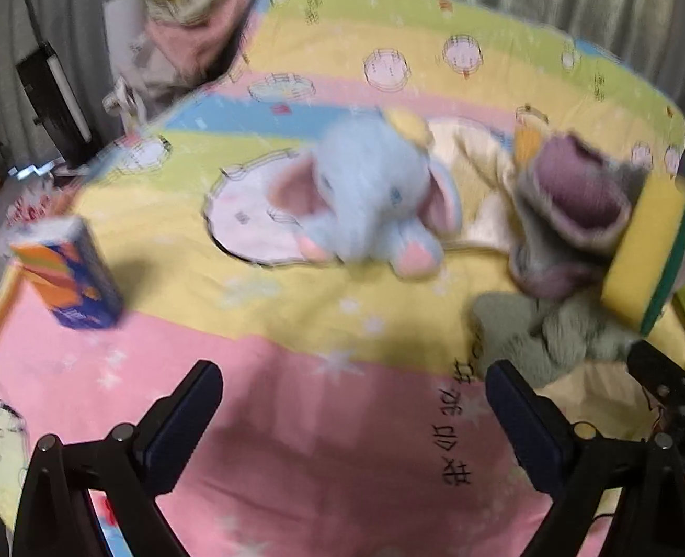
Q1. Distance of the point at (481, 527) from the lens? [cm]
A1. 9.4cm, roughly.

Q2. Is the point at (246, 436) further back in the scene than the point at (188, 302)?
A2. no

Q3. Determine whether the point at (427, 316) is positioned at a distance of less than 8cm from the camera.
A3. no

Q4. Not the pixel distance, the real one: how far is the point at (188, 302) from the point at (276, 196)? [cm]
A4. Estimated: 8.1cm.

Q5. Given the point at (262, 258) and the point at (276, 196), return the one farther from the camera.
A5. The point at (262, 258) is deeper.

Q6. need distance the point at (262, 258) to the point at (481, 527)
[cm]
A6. I get 19.2cm.

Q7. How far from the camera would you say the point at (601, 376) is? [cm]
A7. Approximately 14.9cm.

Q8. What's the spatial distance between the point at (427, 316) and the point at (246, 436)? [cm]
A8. My estimate is 11.8cm.

